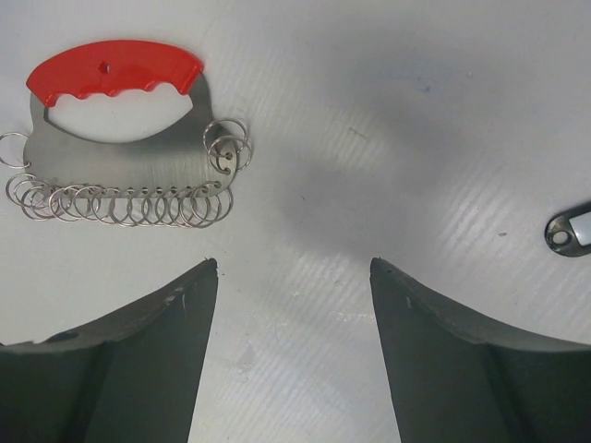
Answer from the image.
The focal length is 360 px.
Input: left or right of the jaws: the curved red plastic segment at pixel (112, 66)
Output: left
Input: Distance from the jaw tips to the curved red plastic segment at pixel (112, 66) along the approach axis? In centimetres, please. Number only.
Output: 11.5
